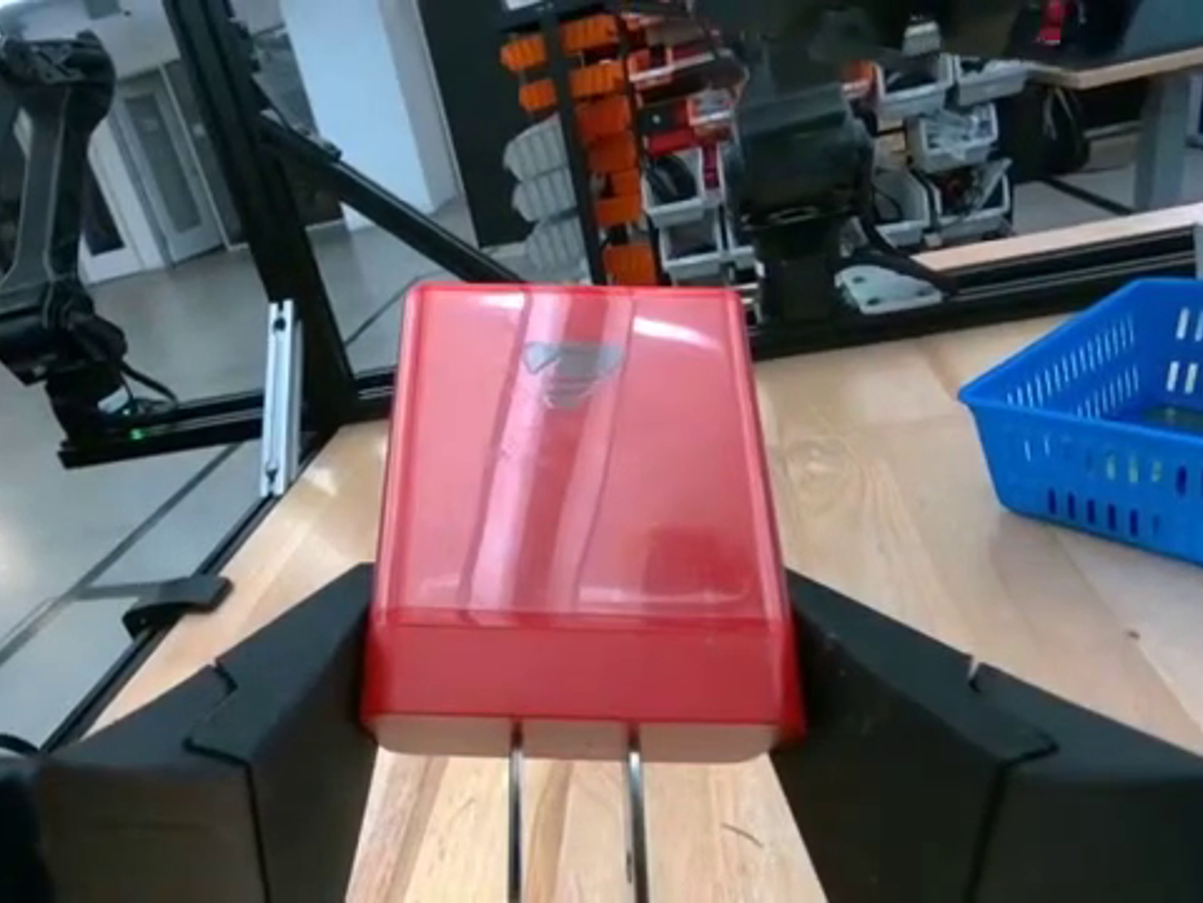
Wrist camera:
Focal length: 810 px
Before I do anything, I need to know how wide the red block is. (Unit: millimeters) Return JSON. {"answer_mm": 43}
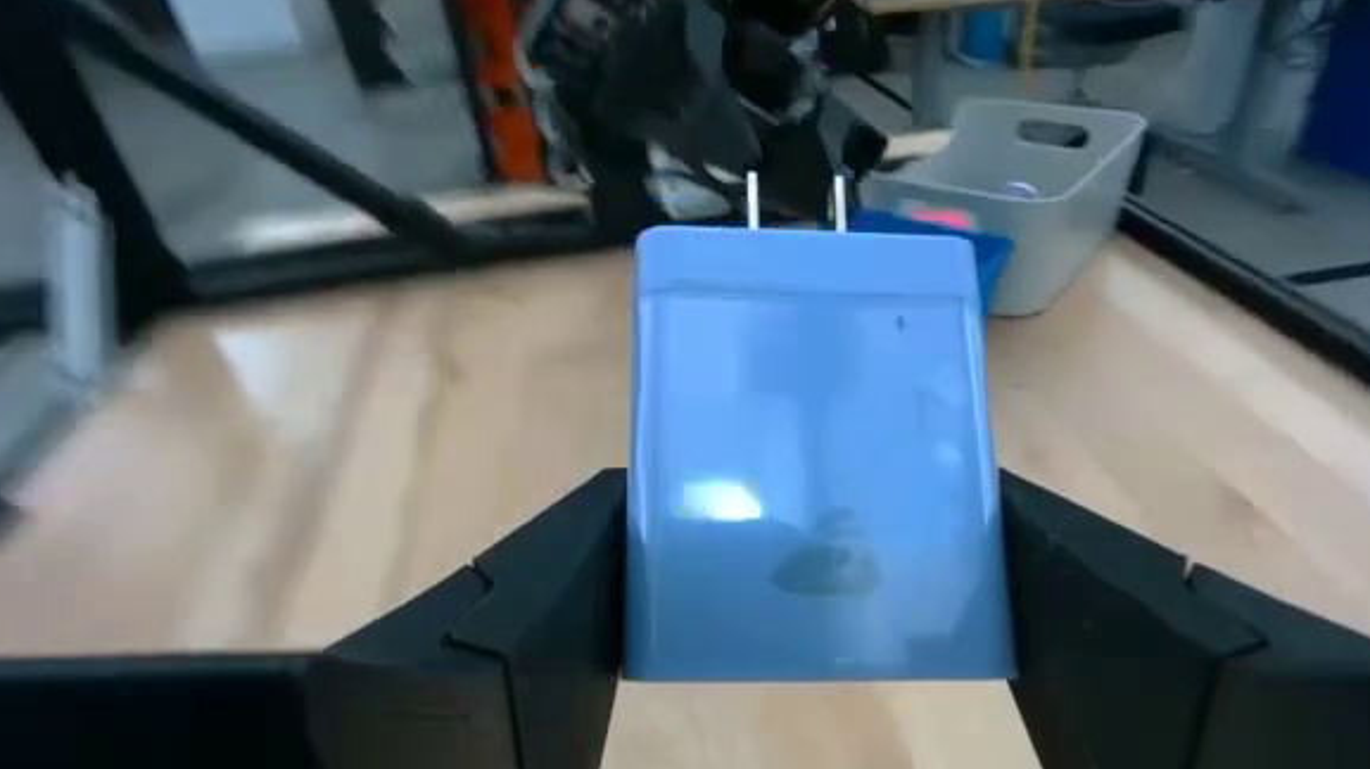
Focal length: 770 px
Before I do anything, I need to know how wide the pale blue charger block is. (Unit: millimeters) Return JSON. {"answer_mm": 42}
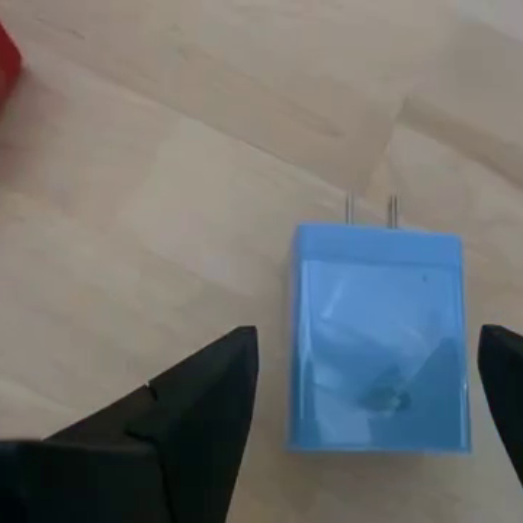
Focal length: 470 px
Before I do anything, I need to know how wide the pale blue plug is. (Unit: millimeters) Return JSON. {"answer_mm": 44}
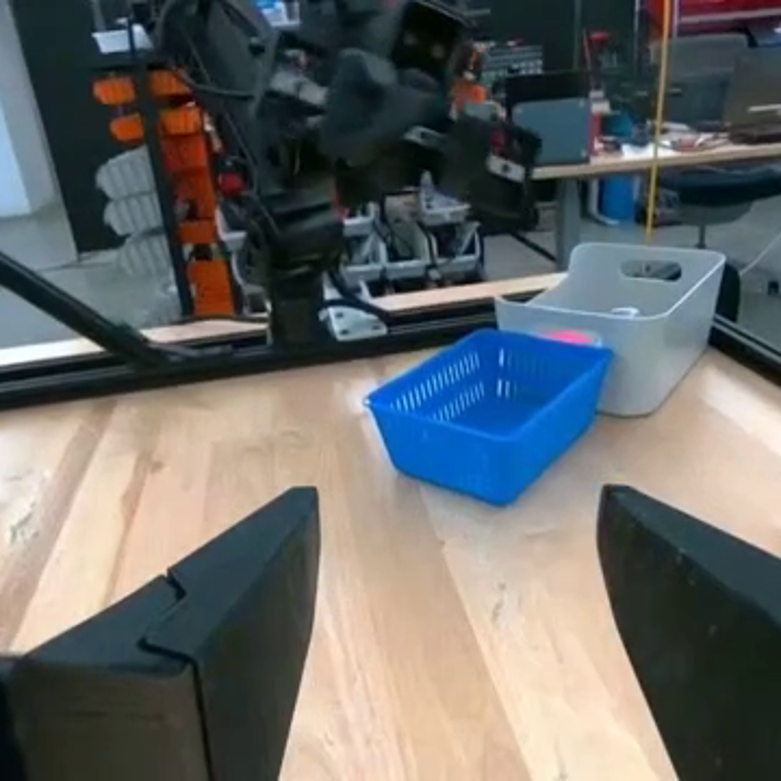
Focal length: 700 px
Before I do anything, I need to know how wide the blue tray is. (Unit: millimeters) Return JSON. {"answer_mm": 171}
